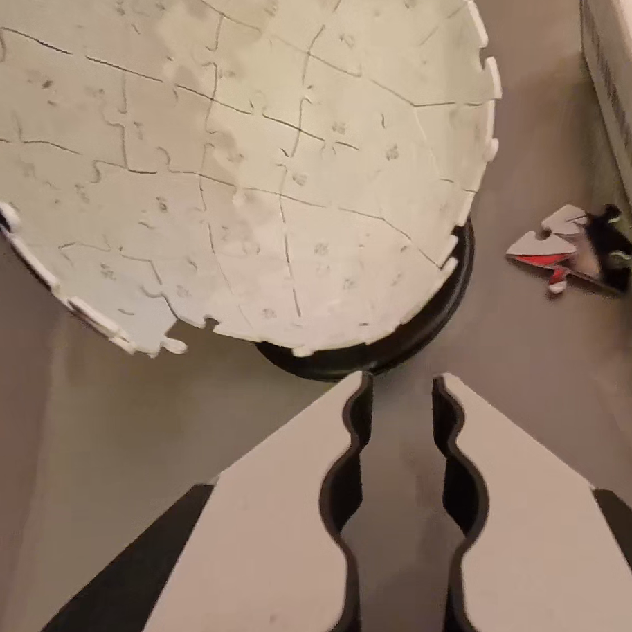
### Looking at this photo, is point (144, 171) or point (224, 340) farther from where the picture was taken?
point (224, 340)

### What depth would a depth sensor at the camera report for point (587, 412)?
about 15.3 cm

### Tell me: point (321, 554) or point (109, 270), which is nearer the camera?
point (321, 554)

### how far between point (569, 444) and point (109, 270)
about 13.2 cm

### Which is closer to where the photo was taken from, point (326, 612) or point (569, 444)?
point (326, 612)

